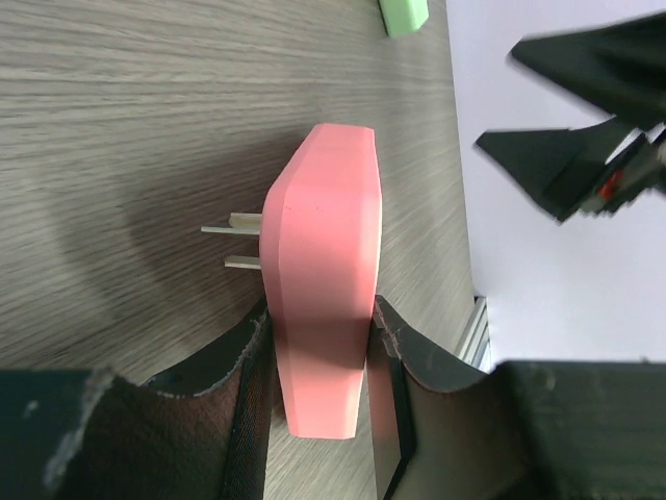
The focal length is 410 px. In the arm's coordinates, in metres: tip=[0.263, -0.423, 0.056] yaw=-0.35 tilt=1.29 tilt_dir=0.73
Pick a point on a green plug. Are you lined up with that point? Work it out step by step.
Green plug: at (406, 16)
Where the gripper would land if it went straight down: (237, 303)
Error right in the picture ~ 0.132 m
Error up in the picture ~ 0.209 m
Picture right, in the arm's axes = (cos(yaw), sin(yaw)) = (cos(-0.35), sin(-0.35)) = (0.939, -0.343)
Picture up, in the arm's axes = (-sin(yaw), cos(yaw)) = (0.343, 0.939)
Move = error right * picture right + error up * picture up = 0.132 * (0.939, -0.343) + 0.209 * (0.343, 0.939) = (0.196, 0.151) m
Target = tip + move = (0.263, -0.423) + (0.196, 0.151) = (0.459, -0.272) m
Length of the move = sqrt(0.196**2 + 0.151**2) = 0.247 m
Lined up (within 0.02 m)? 0.247 >= 0.02, so no
